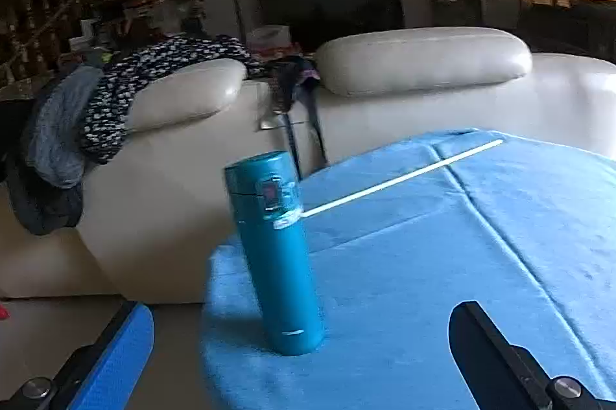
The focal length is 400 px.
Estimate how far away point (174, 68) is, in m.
0.91
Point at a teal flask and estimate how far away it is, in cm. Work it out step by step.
Position in the image: (277, 258)
Edge pixels: (247, 263), (308, 248)
Size in pixels = √((308 - 247)² + (263 - 248)²) = 63 px
Actual size ≈ 5.8 cm
Depth = focal length × actual size / size in pixels = 400 × 5.8 / 63 = 36.8 cm
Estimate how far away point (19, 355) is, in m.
1.22
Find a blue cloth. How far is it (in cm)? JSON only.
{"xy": [526, 271], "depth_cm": 45.6}
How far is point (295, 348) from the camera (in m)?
0.41
